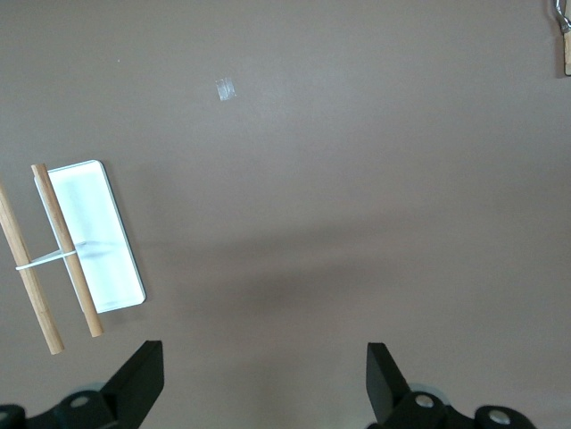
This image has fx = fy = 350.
In the pointing direction, the distance still to close between the jaws and the small pale scrap @ (x=227, y=93) is 373mm.
Per the wrist feed, pointing the jaws at the small pale scrap @ (x=227, y=93) needs a move up.
The TCP must translate sideways to align with the small pale scrap @ (x=227, y=93), by 82mm to the left.
